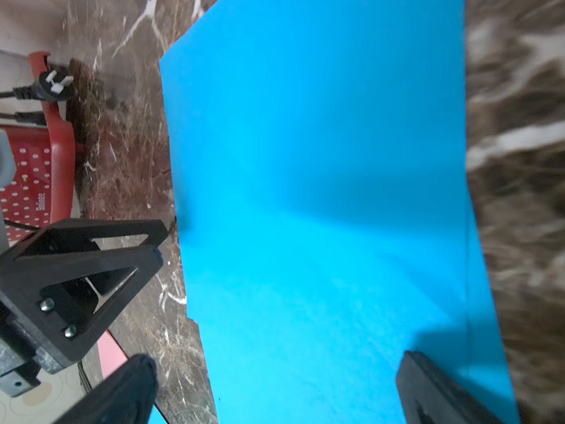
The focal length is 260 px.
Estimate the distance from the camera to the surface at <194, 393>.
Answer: 22.5 centimeters.
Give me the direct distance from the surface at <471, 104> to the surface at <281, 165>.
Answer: 7.7 centimeters.
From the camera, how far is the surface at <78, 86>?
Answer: 36.0 centimeters.
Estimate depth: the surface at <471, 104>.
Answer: 7.8 centimeters.
